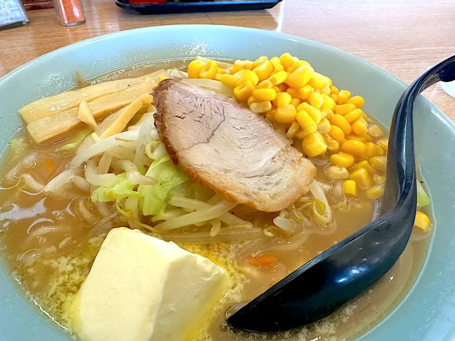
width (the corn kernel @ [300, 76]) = 0.7 centimetres
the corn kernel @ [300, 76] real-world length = 1.2 centimetres
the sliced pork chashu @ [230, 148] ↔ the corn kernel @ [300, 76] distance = 4.2 centimetres
